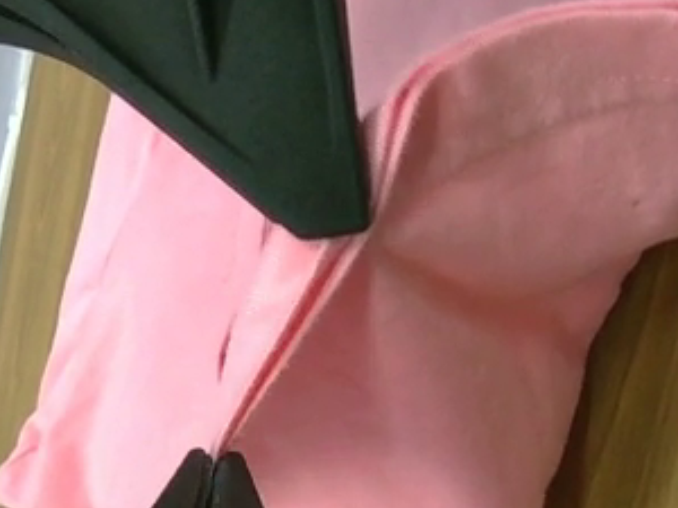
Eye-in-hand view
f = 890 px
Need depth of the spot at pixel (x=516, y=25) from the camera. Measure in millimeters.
159mm.
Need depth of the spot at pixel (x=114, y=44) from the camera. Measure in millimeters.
151mm.
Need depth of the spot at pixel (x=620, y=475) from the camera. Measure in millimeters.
228mm.
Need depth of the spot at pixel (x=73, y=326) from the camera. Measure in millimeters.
456mm.
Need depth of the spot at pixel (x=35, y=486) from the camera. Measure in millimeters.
423mm.
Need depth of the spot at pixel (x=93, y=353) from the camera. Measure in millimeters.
433mm.
